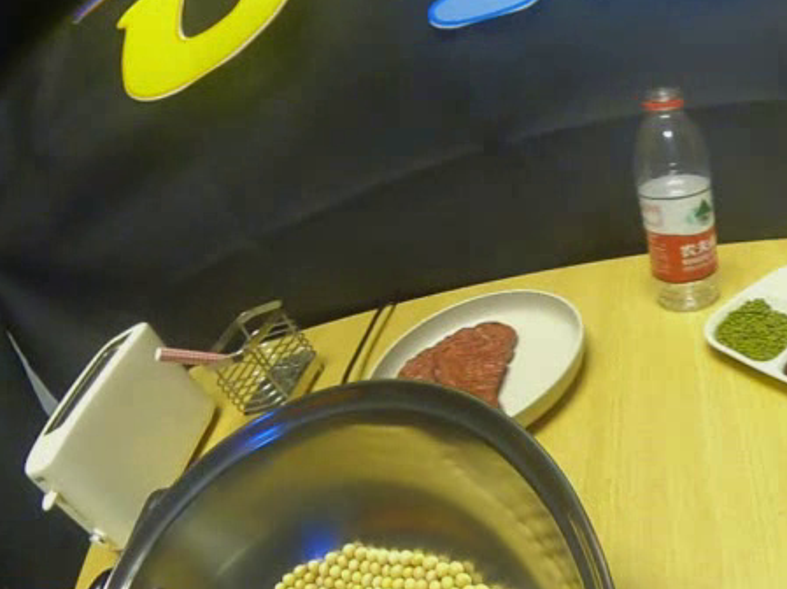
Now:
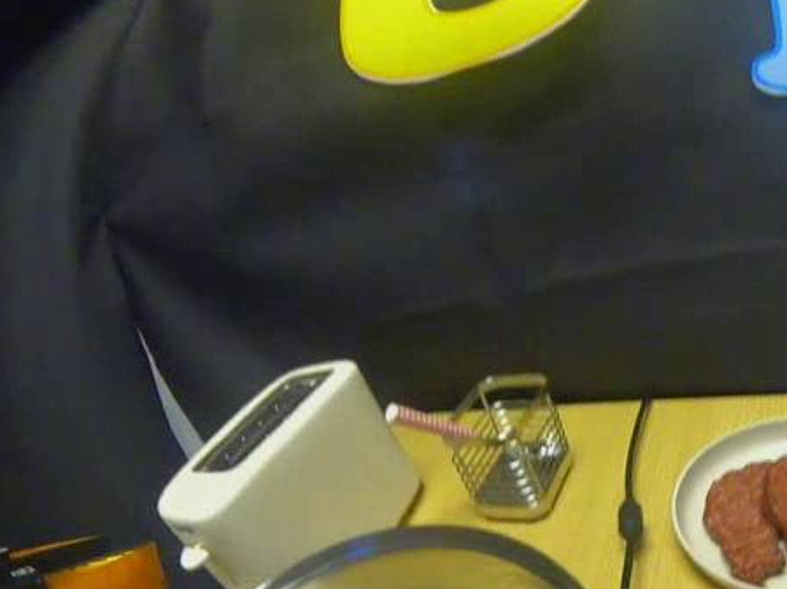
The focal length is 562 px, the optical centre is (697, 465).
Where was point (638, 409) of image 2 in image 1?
[377, 313]
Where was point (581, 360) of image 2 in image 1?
[327, 281]
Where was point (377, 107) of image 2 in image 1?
[148, 119]
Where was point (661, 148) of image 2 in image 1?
[358, 93]
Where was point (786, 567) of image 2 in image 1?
hidden
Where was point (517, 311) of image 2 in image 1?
[273, 251]
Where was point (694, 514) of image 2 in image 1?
hidden
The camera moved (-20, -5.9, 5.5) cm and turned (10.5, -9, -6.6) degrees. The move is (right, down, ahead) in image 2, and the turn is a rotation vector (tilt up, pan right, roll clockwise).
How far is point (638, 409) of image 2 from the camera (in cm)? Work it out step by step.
Match in image 1: (377, 313)
Lens distortion: too large to triangulate
Depth by eye ≈ 60.8 cm
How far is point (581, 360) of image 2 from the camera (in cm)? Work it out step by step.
Match in image 1: (327, 281)
Lens distortion: too large to triangulate
Depth by eye ≈ 58.6 cm
